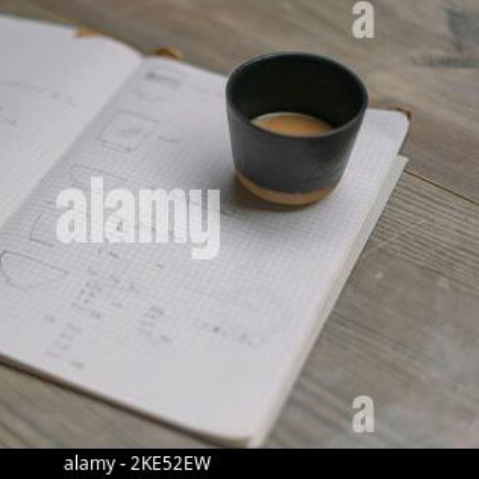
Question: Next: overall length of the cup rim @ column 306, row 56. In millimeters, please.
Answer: about 71 mm

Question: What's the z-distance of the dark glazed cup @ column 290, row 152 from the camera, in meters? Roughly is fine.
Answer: about 0.60 m

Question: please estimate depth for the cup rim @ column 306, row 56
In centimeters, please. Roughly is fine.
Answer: about 63 cm

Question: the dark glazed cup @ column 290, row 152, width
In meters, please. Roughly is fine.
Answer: about 0.08 m

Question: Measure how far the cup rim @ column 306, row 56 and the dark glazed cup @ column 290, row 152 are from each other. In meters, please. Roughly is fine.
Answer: about 0.06 m

